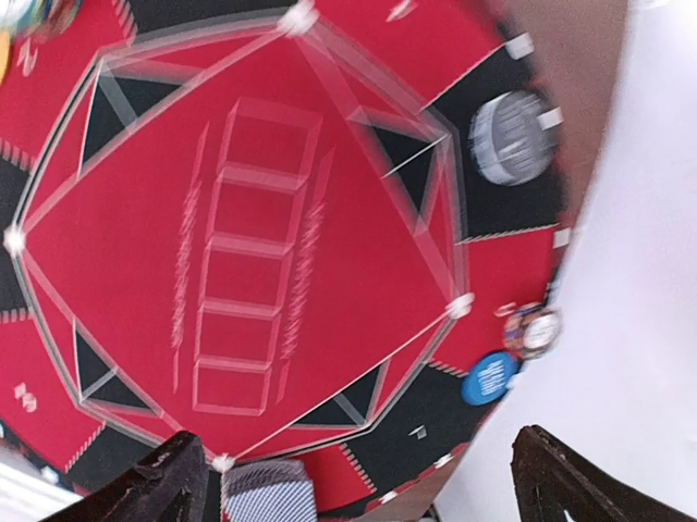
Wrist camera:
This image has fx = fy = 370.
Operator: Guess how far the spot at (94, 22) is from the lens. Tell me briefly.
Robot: The spot at (94, 22) has a depth from the camera of 14 cm.
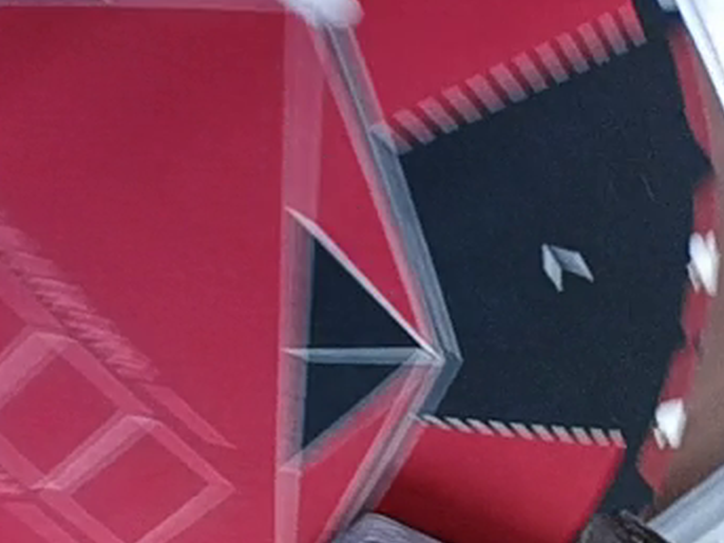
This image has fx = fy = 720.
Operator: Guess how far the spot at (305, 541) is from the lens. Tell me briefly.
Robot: The spot at (305, 541) has a depth from the camera of 23 cm.
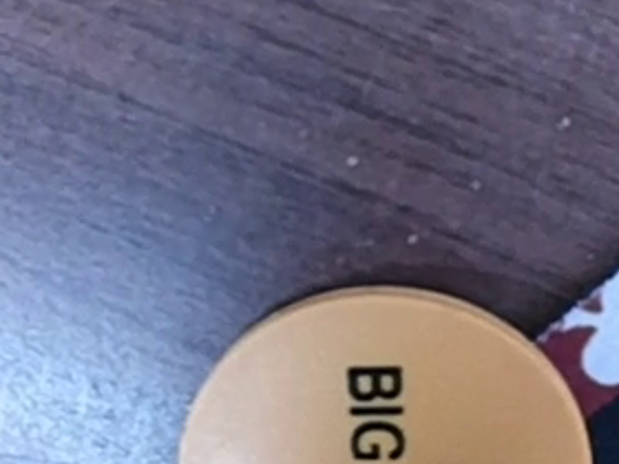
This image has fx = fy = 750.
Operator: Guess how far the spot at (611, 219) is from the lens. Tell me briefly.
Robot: The spot at (611, 219) has a depth from the camera of 8 cm.
